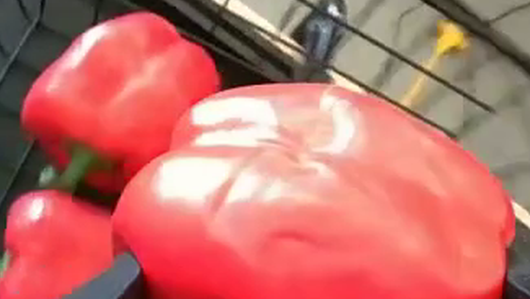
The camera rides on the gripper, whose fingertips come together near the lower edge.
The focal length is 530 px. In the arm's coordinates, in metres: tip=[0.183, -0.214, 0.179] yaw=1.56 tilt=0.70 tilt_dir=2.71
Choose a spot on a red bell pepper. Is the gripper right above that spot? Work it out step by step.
Red bell pepper: pixel (57, 227)
Going straight down, the gripper lands at: (332, 288)
Gap right in the image ~ -0.064 m
Gap up in the image ~ 0.036 m
Image right, in the arm's axes = (cos(yaw), sin(yaw)) = (cos(1.56), sin(1.56)) = (0.011, 1.000)
Image up, in the arm's axes = (-sin(yaw), cos(yaw)) = (-1.000, 0.011)
Move = gap right * image right + gap up * image up = -0.064 * (0.011, 1.000) + 0.036 * (-1.000, 0.011) = (-0.037, -0.064) m
Goal = tip + move = (0.183, -0.214) + (-0.037, -0.064) = (0.146, -0.278) m
Distance to move = sqrt((-0.037)**2 + (-0.064)**2) = 0.074 m
Lined up (within 0.02 m)? 0.074 >= 0.02, so no
